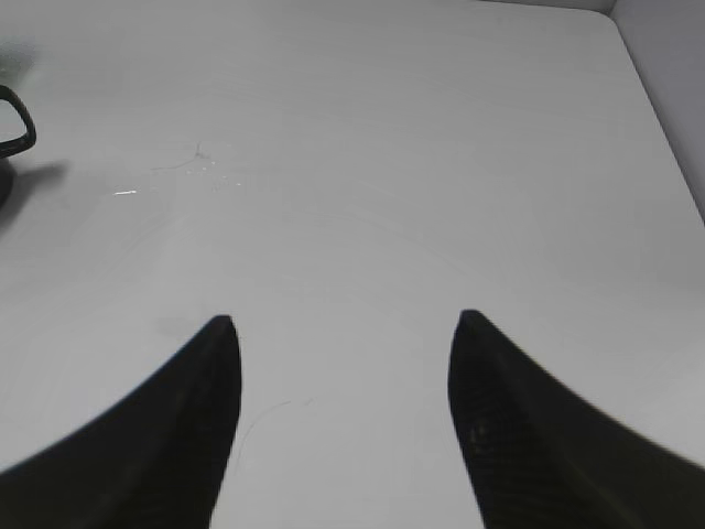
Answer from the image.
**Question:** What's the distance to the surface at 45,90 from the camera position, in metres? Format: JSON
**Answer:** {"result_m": 0.482}

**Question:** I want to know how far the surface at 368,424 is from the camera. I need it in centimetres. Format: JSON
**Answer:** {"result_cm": 31.7}

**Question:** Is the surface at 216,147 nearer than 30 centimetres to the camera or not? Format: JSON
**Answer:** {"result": false}

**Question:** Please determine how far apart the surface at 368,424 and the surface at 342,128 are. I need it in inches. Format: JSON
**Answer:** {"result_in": 10.3}

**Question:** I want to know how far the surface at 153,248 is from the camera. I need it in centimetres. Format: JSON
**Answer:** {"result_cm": 38.4}

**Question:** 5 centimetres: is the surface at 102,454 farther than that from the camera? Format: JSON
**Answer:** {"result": true}

